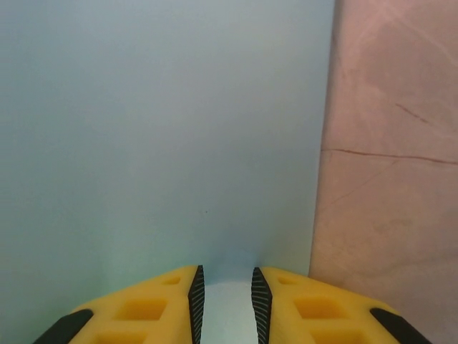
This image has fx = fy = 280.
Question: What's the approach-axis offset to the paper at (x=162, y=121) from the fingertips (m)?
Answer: 0.012 m.

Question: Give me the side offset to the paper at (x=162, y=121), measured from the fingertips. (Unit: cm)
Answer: 2.0 cm to the left.

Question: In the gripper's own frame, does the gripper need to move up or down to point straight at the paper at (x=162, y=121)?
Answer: Up.

